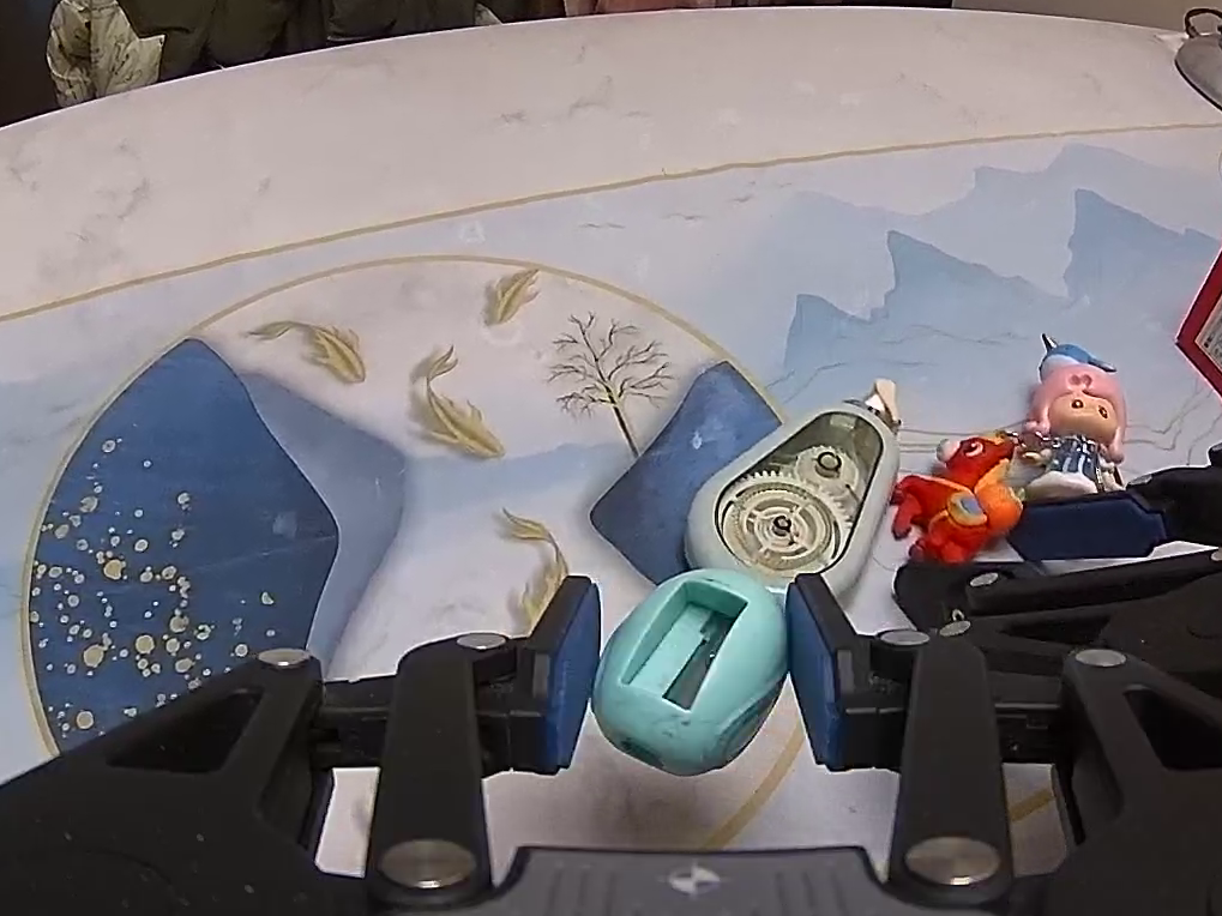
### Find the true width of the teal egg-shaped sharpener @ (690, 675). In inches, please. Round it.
1 inch.

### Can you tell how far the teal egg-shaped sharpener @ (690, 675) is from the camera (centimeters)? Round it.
14 centimeters.

